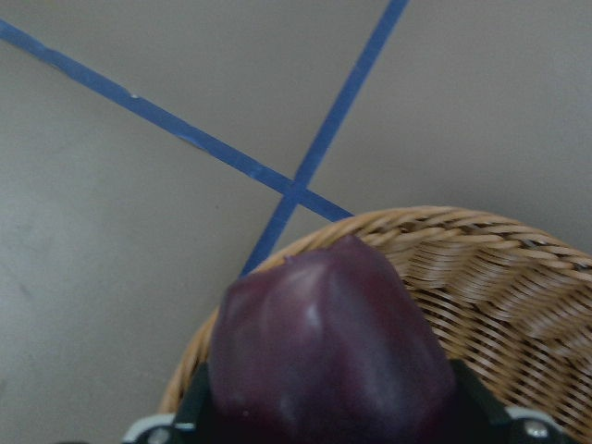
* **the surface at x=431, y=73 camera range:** 26 cm
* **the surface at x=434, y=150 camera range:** 26 cm
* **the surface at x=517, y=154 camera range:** 26 cm
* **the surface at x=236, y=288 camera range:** 16 cm
